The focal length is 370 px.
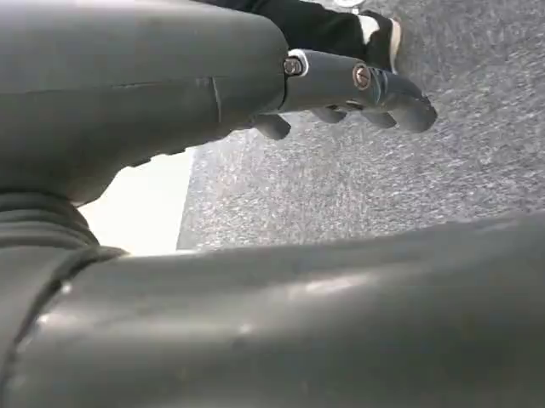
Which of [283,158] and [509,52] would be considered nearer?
[509,52]

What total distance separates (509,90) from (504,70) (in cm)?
3.3

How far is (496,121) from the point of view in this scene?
17.34 inches

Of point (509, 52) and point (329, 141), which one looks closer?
point (509, 52)

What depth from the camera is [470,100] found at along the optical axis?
0.478m

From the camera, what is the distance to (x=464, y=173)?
0.448 meters

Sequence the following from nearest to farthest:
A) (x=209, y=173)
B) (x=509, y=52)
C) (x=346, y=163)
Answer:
(x=509, y=52)
(x=346, y=163)
(x=209, y=173)

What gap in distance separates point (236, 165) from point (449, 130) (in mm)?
505

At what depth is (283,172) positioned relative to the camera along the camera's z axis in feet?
2.397

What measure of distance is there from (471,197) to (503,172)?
4.8 centimetres

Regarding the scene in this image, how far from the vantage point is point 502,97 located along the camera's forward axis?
1.457 ft

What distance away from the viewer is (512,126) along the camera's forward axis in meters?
0.423

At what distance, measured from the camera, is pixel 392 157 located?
0.543 metres

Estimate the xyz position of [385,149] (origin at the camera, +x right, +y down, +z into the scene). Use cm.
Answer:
(17.8, -8.7, 56.0)

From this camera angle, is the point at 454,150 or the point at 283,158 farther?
the point at 283,158

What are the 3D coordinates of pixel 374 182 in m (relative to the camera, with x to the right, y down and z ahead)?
(0.157, -0.033, 0.551)

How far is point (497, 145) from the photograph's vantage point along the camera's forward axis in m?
0.429

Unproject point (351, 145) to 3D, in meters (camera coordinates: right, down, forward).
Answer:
(0.135, -0.100, 0.616)

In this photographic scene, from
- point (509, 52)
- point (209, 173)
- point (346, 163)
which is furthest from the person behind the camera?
point (209, 173)

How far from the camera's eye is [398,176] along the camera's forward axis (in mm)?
523

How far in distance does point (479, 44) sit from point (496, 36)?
0.076 ft

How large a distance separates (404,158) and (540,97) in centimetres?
18.6

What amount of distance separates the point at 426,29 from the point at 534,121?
0.265 m
